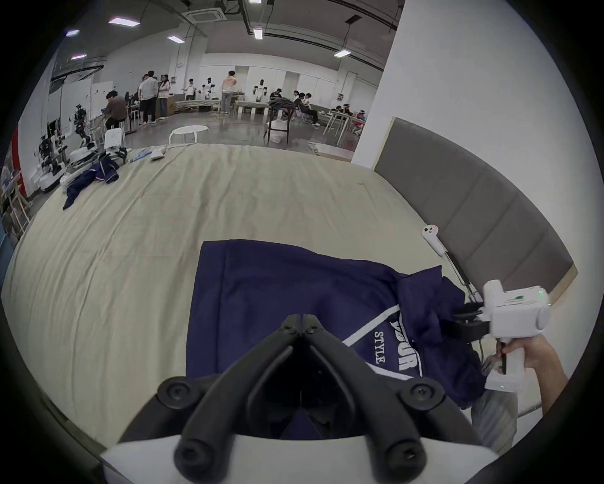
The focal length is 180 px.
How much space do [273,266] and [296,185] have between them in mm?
365

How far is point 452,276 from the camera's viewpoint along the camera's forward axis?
0.448m

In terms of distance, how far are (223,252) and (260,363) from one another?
0.266 m

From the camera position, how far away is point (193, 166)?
0.541 m

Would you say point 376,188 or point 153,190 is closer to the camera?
point 153,190

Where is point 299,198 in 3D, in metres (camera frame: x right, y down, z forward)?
(-0.011, -0.130, 0.522)

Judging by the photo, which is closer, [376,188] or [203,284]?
[203,284]

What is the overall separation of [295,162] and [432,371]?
0.853 m

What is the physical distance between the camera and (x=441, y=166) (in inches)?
22.53

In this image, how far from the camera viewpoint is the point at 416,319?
0.277 meters

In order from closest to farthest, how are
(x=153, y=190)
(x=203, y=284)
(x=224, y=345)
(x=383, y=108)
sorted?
1. (x=224, y=345)
2. (x=203, y=284)
3. (x=153, y=190)
4. (x=383, y=108)

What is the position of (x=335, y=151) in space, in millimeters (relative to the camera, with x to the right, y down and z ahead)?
(620, -1695, 3034)

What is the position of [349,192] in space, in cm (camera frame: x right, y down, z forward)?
(17.7, -19.3, 65.3)

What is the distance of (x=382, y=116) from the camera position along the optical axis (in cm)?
101.6

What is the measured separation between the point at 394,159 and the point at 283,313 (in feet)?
3.254

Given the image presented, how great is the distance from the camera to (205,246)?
0.302 meters

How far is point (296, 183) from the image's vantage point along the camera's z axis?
0.594 metres

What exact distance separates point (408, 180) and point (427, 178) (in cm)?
12.3

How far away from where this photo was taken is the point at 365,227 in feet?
1.645

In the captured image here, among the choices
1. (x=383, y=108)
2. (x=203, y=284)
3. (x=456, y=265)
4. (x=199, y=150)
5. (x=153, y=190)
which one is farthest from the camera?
(x=383, y=108)

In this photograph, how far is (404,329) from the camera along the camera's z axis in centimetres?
27.7

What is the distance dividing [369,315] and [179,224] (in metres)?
0.430

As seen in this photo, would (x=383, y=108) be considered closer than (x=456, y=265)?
No
